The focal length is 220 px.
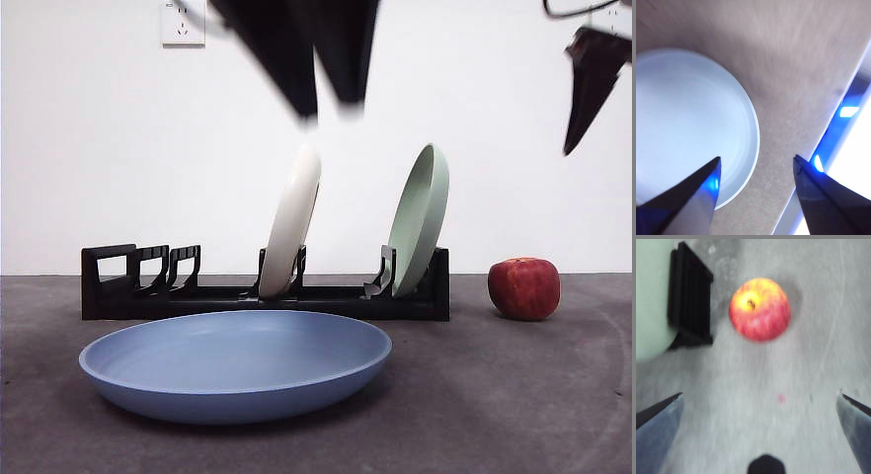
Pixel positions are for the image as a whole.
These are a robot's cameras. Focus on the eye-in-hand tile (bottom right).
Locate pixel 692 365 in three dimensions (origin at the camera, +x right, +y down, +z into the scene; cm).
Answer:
(-9.1, 1.4, 33.6)

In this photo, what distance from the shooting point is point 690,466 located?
300 millimetres

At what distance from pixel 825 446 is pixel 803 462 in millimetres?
32

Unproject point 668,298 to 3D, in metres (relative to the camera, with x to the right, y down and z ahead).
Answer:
(-0.104, -0.071, 0.275)

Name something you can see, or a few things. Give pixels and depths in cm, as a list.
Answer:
- apple [759,309]: 25.0 cm

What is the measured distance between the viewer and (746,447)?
0.282 meters

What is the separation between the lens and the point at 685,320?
0.908 ft

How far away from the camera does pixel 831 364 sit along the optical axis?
0.272 metres

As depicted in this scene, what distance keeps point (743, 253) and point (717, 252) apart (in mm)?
48

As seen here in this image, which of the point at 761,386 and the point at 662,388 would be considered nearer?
the point at 761,386

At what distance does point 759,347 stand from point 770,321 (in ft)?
0.216

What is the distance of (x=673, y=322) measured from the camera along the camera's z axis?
26.4 centimetres

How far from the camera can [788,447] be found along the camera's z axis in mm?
266

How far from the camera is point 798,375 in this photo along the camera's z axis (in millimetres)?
282

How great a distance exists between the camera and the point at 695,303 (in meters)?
0.308

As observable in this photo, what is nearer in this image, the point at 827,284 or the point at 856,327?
the point at 856,327

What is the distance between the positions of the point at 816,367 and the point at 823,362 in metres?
0.010

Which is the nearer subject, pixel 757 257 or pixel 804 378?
pixel 804 378
